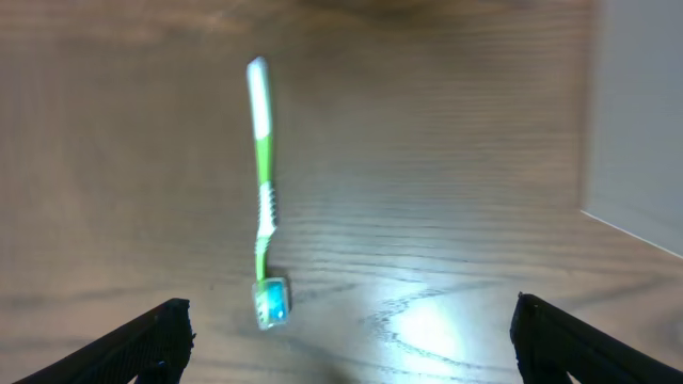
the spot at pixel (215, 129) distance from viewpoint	243 mm
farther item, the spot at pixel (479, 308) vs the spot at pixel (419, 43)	the spot at pixel (479, 308)
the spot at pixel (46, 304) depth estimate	286 mm
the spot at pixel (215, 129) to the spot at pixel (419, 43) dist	150 mm
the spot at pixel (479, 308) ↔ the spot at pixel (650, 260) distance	120 mm
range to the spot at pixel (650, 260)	238 mm
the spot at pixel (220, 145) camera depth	245 mm
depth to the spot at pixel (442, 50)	221 mm
